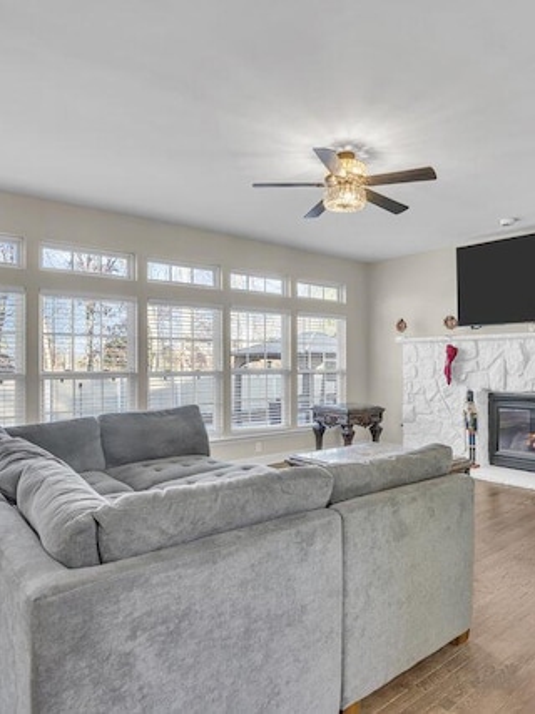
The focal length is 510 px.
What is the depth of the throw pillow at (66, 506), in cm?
146.3
